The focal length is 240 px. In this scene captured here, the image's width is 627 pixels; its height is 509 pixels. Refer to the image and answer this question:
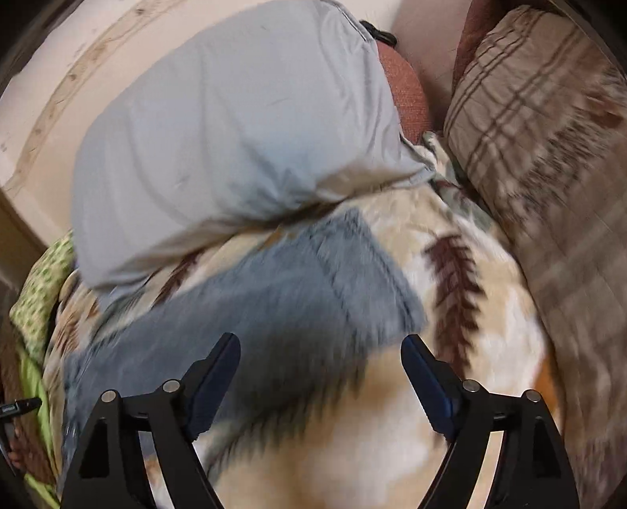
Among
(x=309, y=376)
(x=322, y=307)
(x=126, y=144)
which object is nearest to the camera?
(x=309, y=376)

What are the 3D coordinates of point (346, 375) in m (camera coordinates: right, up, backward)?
(0.027, -0.100, -0.185)

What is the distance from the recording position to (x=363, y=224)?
0.920 ft

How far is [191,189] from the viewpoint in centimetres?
26.7

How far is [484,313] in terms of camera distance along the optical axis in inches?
6.90

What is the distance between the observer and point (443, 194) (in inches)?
10.52

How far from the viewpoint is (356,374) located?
18.3cm

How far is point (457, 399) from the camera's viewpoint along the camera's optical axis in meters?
0.059

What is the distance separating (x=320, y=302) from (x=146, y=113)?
374 mm

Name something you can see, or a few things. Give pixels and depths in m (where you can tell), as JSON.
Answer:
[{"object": "brown plaid pillow", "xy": [552, 164]}, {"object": "pants", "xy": [283, 291], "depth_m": 0.260}, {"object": "blanket", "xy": [354, 434], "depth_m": 0.151}, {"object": "pale grey pillow", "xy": [234, 125], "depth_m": 0.249}]

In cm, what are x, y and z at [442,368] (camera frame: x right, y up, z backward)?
(4.9, -4.2, -7.5)

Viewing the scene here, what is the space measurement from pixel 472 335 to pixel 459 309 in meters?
0.027

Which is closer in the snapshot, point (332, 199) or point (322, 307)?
point (322, 307)

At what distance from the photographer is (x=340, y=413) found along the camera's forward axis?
0.166 m

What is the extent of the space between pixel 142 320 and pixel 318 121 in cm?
36.6

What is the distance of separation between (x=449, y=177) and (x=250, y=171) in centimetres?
25.6

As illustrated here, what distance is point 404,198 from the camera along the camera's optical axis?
28.6cm

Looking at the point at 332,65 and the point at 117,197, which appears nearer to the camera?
the point at 332,65
